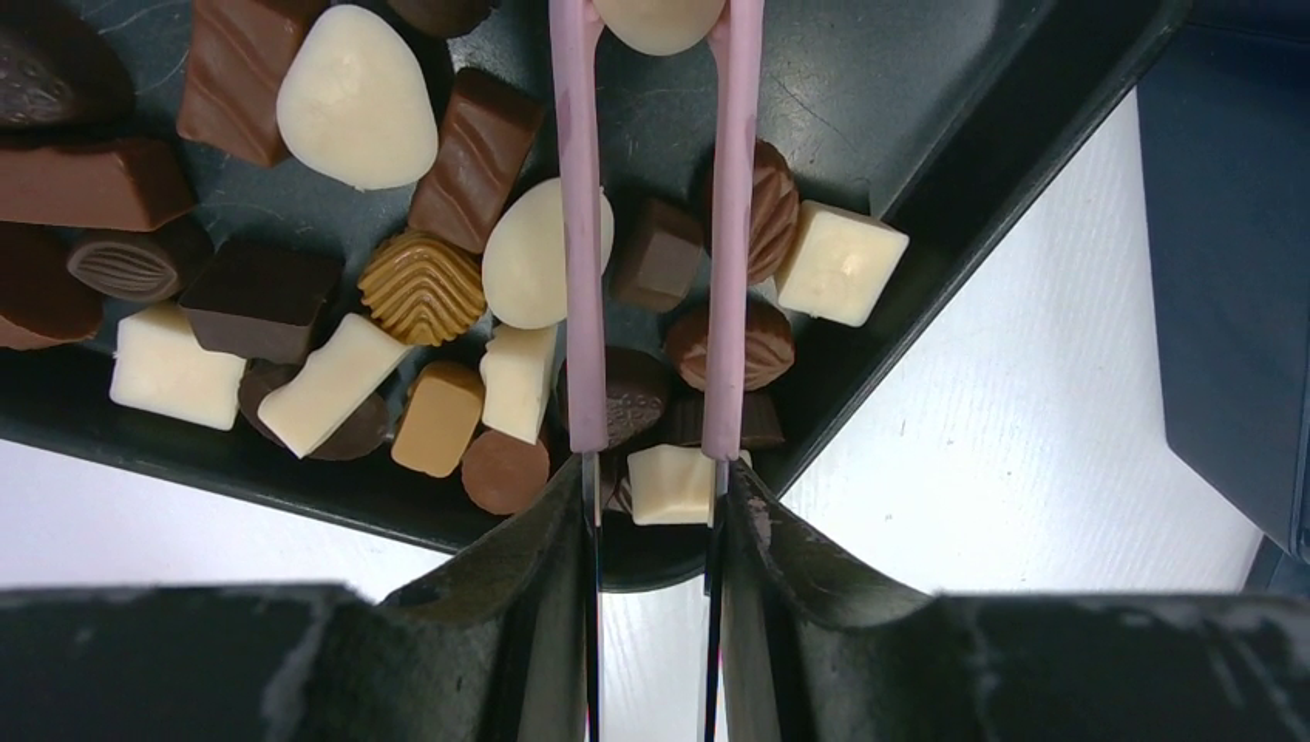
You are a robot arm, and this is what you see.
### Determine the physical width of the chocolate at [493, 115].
About 0.7 inches, judging by the image.

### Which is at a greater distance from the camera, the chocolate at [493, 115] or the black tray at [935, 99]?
The black tray is the farther one.

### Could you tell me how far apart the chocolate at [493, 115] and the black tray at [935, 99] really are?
The distance is about 4.2 inches.

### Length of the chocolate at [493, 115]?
1.4 inches.

